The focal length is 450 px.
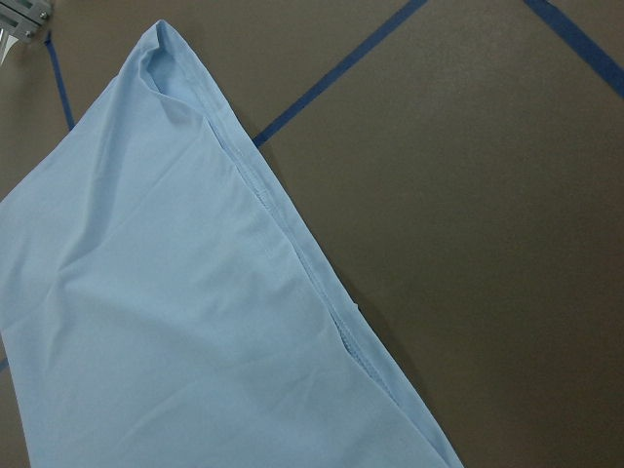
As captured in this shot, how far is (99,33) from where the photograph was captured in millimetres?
516

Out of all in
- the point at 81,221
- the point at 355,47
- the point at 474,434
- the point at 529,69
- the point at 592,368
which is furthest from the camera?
the point at 81,221

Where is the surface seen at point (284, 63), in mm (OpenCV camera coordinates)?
(-23, -136, 364)

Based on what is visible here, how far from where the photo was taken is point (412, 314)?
27.3cm

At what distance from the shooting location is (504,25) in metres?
0.28

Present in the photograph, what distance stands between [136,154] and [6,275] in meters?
0.23

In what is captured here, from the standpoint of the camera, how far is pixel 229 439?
0.32 m

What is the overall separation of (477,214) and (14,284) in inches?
19.22

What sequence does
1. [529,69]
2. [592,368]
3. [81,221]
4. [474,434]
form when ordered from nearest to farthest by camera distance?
[592,368], [474,434], [529,69], [81,221]

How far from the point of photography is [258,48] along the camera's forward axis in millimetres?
383

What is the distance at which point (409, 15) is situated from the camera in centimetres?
31.5

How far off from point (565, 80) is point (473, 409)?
19.1 centimetres

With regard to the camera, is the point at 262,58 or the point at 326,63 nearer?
the point at 326,63

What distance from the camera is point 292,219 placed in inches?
12.97

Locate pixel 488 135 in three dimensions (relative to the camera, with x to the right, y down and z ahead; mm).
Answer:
(106, -59, 271)

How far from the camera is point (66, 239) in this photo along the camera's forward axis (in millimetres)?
460

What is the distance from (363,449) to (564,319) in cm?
13.7

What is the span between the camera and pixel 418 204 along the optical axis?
0.28 metres

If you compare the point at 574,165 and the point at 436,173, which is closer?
the point at 574,165

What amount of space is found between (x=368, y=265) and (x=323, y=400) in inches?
3.58

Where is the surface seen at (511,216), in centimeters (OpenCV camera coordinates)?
(11.2, -0.9, 25.6)

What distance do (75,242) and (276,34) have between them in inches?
10.87
